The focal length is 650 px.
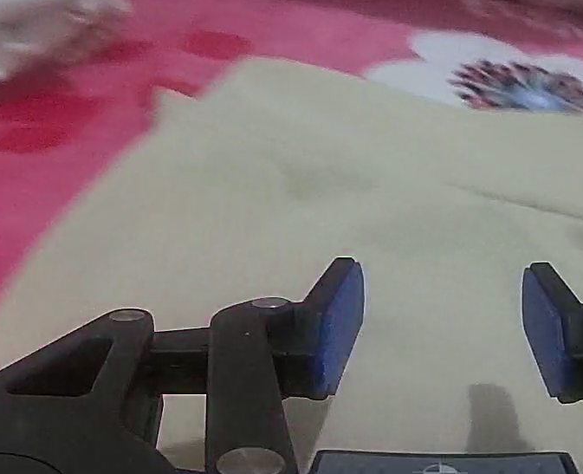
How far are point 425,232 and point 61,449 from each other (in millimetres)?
174

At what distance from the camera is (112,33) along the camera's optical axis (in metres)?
0.366

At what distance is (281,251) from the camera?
20.8 cm

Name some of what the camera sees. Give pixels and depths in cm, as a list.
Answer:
- cream garment [441, 178]: 24.6 cm

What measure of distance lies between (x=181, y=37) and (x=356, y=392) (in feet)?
0.975

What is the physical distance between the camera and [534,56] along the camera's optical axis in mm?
508

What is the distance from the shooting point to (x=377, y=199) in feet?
0.760

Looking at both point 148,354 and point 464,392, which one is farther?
point 464,392

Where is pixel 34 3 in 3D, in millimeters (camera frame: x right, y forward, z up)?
(-126, 278, 102)

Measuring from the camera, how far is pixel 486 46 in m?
0.507

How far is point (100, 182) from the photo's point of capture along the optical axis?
0.706ft

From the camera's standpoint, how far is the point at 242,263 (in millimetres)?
201

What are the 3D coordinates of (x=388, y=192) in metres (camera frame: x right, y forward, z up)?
(0.035, 0.235, 0.016)

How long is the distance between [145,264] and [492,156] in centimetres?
15.3

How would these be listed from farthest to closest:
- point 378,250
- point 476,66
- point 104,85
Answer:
point 476,66 > point 104,85 > point 378,250

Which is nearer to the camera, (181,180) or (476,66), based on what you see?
(181,180)

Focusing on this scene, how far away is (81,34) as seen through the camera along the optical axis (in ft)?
1.097

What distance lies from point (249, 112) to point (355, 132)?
46mm
